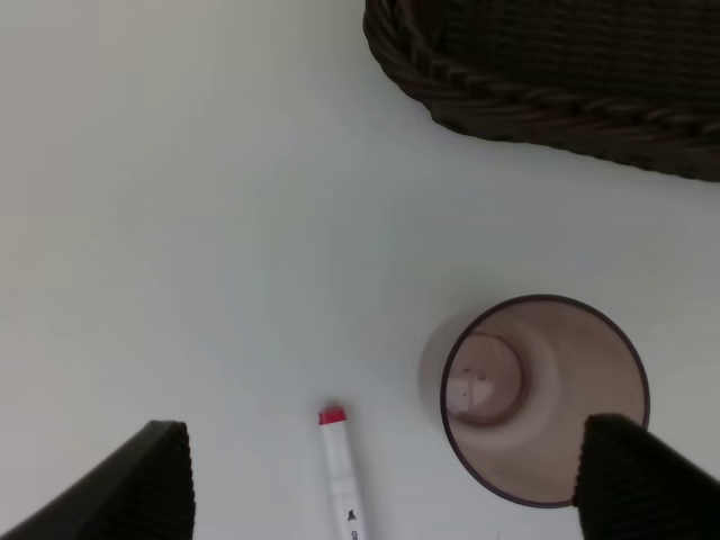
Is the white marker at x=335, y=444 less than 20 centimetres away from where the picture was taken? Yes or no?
No
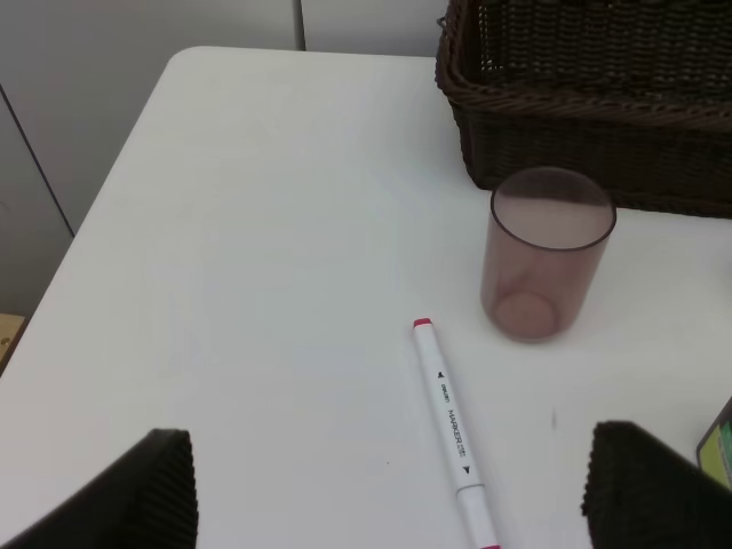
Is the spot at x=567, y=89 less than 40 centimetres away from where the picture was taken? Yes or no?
No
